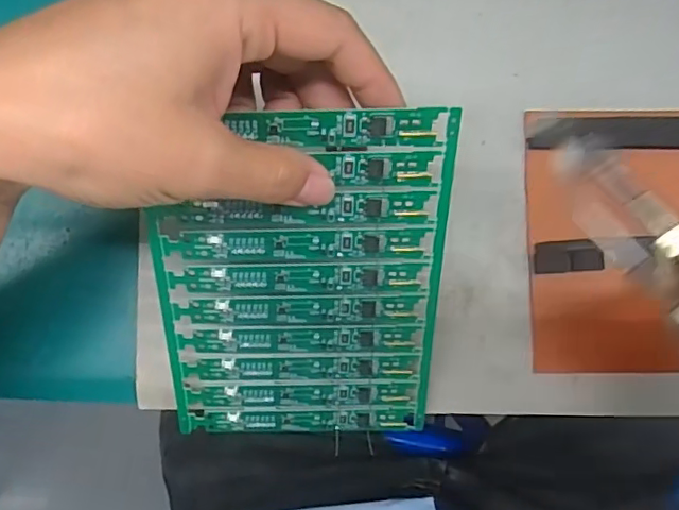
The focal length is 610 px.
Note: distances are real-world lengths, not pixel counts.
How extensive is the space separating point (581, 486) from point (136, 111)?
46.8cm

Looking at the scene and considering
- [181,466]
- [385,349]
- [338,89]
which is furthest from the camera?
[181,466]

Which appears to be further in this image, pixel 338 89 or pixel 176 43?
pixel 338 89

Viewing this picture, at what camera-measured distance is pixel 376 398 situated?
299mm

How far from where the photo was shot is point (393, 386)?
29.6cm

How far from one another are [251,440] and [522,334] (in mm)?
263

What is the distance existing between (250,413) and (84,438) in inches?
36.15

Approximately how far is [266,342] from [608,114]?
206mm

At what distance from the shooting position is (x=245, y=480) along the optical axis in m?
0.493

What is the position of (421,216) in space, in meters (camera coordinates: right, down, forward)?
(0.033, -0.016, 0.248)

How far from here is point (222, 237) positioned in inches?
9.84

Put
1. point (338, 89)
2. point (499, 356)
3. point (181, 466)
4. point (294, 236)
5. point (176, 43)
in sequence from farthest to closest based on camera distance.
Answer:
point (181, 466)
point (499, 356)
point (294, 236)
point (338, 89)
point (176, 43)

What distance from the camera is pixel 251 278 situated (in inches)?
10.30

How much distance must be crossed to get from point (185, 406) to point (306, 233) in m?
0.113

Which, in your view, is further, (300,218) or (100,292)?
(100,292)

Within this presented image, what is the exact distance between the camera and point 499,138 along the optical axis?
32.0 centimetres

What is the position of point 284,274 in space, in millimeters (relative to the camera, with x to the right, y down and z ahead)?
(-23, 8, 261)

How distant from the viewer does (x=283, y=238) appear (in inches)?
9.93

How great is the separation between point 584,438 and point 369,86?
394mm

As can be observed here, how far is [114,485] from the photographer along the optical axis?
3.550 feet

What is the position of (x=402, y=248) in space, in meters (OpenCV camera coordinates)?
(0.026, -0.003, 0.256)

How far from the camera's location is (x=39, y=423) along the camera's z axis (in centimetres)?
105.8

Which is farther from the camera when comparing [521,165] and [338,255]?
[521,165]
